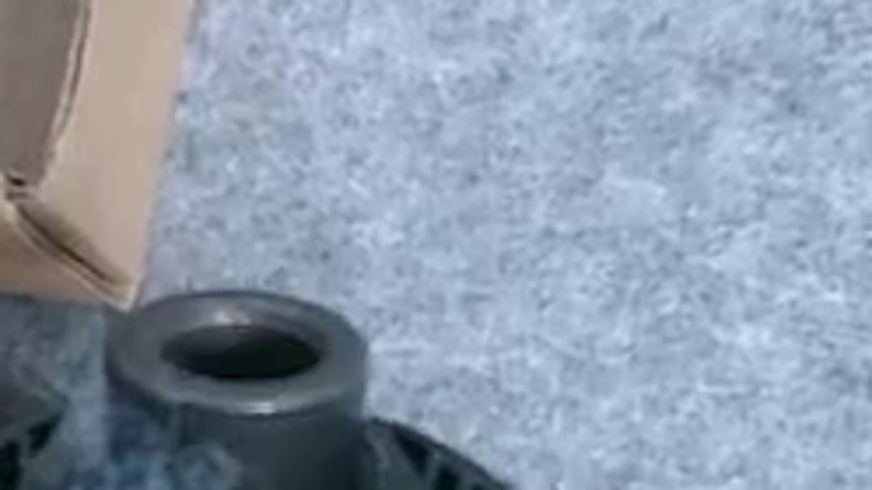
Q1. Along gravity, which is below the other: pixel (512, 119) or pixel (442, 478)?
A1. pixel (512, 119)

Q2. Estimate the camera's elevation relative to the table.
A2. roughly 19.5 centimetres

